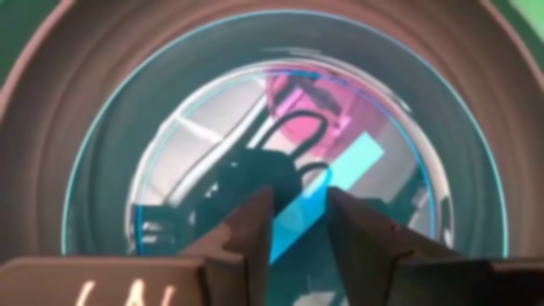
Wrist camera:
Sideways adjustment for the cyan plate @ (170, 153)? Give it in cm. left: 5.5
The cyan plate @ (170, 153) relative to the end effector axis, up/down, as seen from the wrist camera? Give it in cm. up: 1.6
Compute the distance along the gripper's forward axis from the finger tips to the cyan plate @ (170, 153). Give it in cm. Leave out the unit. 1.4
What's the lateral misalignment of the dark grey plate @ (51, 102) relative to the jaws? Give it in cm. left: 9.8
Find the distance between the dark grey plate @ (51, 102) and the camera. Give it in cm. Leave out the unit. 10.7
